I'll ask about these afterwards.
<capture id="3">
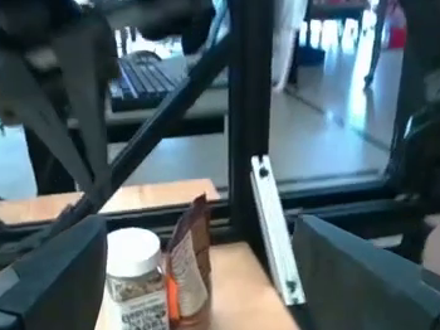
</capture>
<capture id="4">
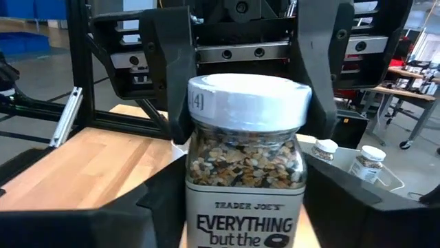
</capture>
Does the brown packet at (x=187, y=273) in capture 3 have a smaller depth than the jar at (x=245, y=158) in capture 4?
No
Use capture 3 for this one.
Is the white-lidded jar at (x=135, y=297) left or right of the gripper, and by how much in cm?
3.2cm left
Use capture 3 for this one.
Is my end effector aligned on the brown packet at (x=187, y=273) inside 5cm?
No
